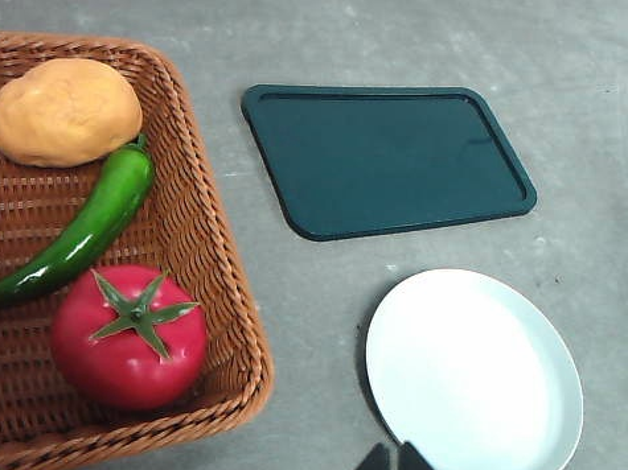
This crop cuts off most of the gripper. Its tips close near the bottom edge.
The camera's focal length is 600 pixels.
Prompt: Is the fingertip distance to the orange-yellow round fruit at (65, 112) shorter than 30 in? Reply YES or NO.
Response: YES

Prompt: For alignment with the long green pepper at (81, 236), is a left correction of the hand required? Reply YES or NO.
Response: YES

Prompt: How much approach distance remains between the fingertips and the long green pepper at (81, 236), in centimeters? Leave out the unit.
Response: 26.1

